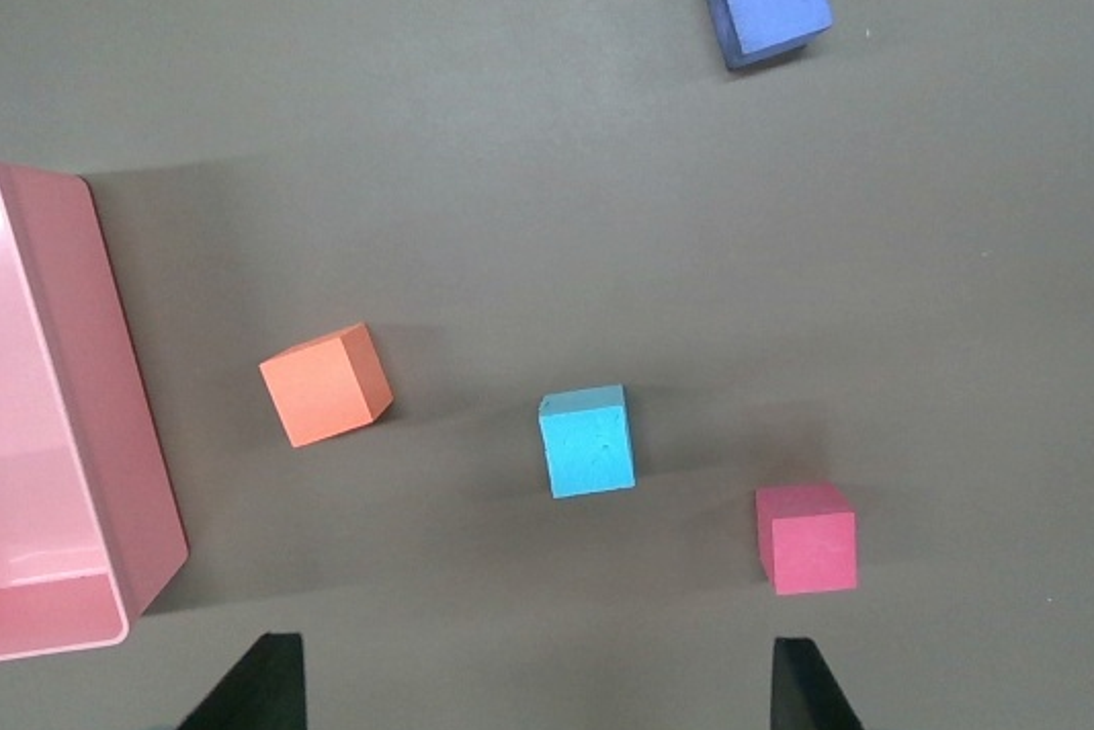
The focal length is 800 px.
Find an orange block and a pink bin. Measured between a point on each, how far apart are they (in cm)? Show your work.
Orange block: pixel (328, 388), depth ≈ 53.3 cm
Pink bin: pixel (56, 521), depth ≈ 61.2 cm
Gap across the image ≈ 26.3 cm
Depth gap = 61.2 - 53.3 = 7.9 cm
Straight-line distance = sqrt(gap across the image^2 + depth gap^2) = sqrt(26.3^2 + 7.9^2) = 27.5 cm
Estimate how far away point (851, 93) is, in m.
0.553
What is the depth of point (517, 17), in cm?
54.2
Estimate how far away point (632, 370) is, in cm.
59.4
